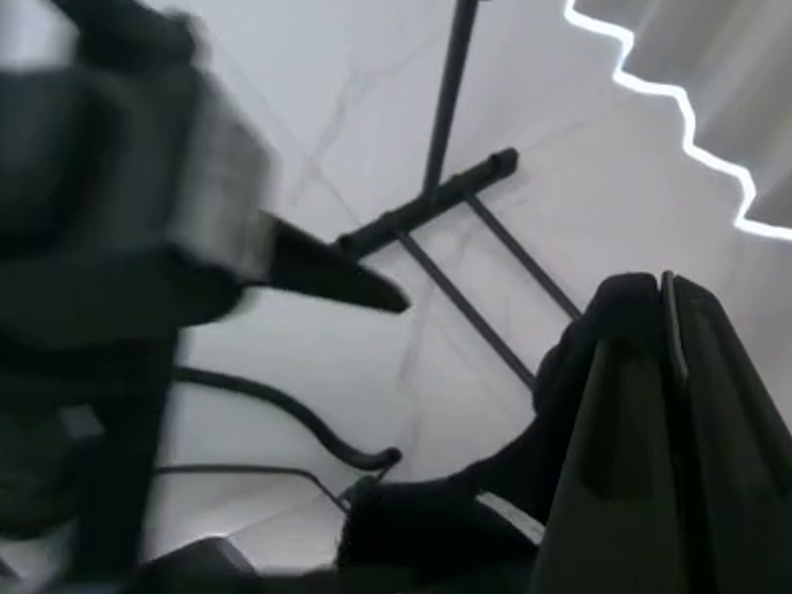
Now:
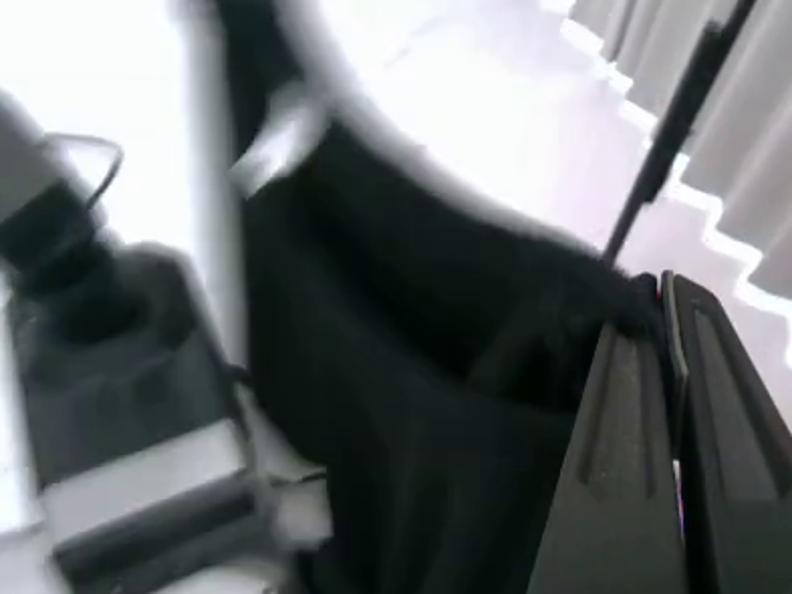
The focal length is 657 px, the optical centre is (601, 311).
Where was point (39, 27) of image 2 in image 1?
out of view
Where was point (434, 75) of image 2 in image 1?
out of view
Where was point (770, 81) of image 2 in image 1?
out of view
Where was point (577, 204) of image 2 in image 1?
out of view
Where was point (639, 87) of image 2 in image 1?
out of view
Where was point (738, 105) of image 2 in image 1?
out of view
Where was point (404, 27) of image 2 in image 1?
out of view
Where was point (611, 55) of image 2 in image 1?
out of view
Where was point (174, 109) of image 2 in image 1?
out of view
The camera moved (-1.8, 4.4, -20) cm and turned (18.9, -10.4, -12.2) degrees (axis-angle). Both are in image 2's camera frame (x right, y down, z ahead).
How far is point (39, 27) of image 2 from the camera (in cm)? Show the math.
In image 1: out of view, so can't triangulate
Depth ≈ 147.0 cm
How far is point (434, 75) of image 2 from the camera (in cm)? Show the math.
In image 1: out of view, so can't triangulate
Depth ≈ 178.1 cm
